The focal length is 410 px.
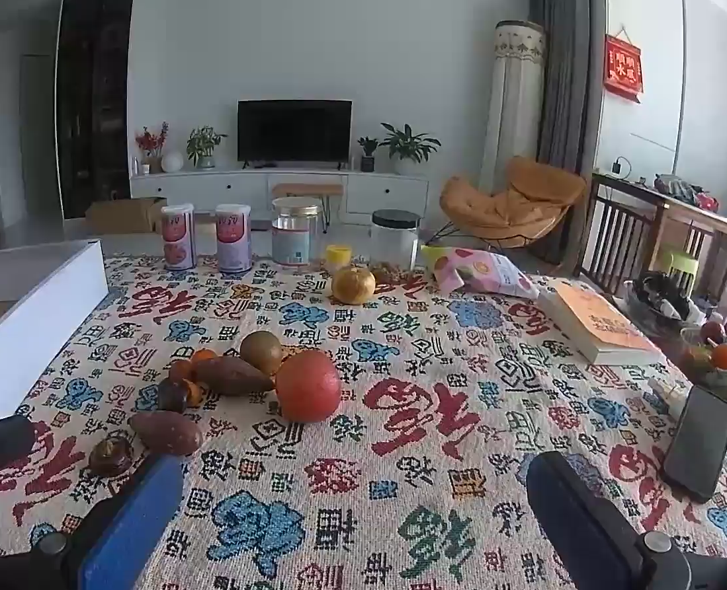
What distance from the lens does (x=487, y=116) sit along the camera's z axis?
2919mm

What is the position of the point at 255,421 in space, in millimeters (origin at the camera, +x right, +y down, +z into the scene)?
(-107, 123, 378)

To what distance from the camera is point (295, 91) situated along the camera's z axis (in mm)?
2851

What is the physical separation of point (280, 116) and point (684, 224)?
2.981 meters

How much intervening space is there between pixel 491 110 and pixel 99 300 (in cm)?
291.0

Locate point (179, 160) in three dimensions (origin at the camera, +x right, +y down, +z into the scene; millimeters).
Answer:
(-1457, -1117, 2919)

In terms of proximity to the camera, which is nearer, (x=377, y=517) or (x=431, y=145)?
(x=377, y=517)

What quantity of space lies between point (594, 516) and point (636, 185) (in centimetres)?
234.6

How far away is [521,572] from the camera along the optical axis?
236 mm

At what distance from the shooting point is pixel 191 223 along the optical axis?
0.714 m

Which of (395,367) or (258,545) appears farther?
(395,367)

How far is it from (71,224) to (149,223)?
102.1 centimetres

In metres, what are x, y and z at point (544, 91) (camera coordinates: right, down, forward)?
(1.320, -1.523, 2.513)

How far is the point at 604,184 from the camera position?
2.121 m

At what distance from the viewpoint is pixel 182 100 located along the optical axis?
2819 millimetres

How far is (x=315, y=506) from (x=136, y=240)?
284.5cm

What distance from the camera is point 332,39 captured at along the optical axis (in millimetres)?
2707

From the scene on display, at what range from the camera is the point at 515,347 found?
0.545 metres

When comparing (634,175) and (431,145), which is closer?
(634,175)

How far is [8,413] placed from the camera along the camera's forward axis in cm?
31.3

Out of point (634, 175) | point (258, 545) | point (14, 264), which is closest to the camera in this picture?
point (258, 545)

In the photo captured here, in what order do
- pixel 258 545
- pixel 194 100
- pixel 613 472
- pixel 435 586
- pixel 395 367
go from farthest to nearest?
pixel 194 100 > pixel 395 367 > pixel 613 472 > pixel 258 545 > pixel 435 586

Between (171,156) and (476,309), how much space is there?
10.000 ft
